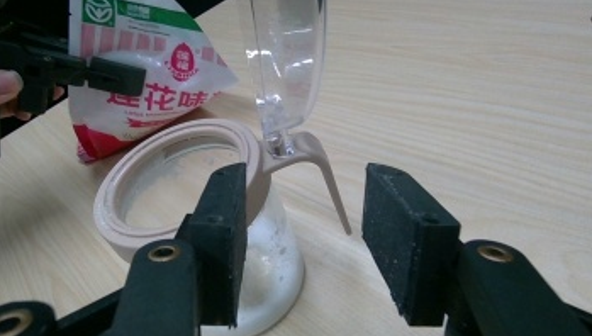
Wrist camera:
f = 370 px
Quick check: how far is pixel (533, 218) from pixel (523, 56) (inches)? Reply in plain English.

~6.8 inches

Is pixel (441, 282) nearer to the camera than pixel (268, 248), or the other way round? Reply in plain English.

pixel (441, 282)

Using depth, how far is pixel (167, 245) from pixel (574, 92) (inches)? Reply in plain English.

roughly 12.3 inches

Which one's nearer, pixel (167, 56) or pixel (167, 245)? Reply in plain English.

Pixel (167, 245) is in front.

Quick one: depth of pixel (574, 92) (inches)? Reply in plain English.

It's about 10.9 inches away.

